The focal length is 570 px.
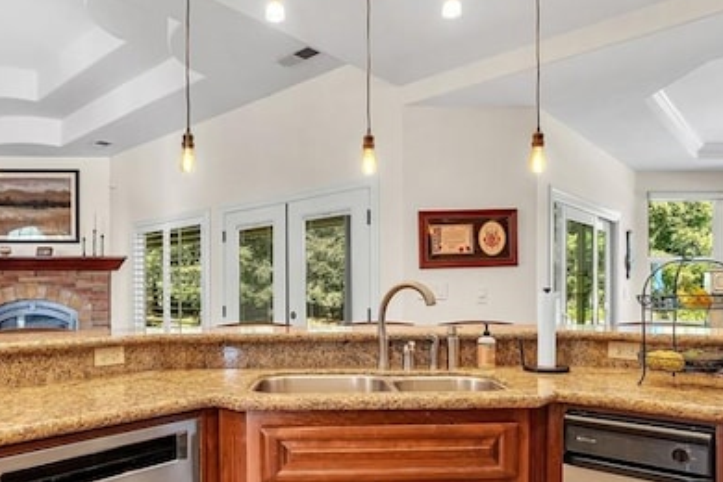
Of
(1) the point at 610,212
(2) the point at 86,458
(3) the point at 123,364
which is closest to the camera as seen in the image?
(2) the point at 86,458

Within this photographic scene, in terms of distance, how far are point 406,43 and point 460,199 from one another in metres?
1.16

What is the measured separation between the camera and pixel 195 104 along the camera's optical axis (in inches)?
190

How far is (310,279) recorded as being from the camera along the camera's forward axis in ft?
14.6

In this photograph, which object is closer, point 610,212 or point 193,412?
point 193,412

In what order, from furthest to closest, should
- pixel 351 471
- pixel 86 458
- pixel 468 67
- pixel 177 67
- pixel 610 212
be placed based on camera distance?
pixel 610 212, pixel 177 67, pixel 468 67, pixel 351 471, pixel 86 458

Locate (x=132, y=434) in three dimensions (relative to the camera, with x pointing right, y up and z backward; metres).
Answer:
(-0.63, -0.53, -1.46)

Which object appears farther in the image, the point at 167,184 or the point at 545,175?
the point at 167,184

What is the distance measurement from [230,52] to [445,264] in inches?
78.7

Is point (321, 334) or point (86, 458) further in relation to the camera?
point (321, 334)

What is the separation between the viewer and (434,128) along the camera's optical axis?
407 centimetres

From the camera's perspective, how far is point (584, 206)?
4.87 metres

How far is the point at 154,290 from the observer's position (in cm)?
591

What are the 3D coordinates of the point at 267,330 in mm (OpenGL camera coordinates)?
(-414, -401, -2437)

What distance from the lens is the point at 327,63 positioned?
4.21 metres

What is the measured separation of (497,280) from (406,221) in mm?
771

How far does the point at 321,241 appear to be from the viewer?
441 cm

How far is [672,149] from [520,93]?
2473 millimetres

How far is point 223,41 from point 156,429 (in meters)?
2.68

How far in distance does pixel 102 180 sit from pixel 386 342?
5330mm

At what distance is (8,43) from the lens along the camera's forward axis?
444cm

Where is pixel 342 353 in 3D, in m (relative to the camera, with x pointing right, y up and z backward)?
(-0.09, -0.49, -2.39)

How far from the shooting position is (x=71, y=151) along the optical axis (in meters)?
6.12
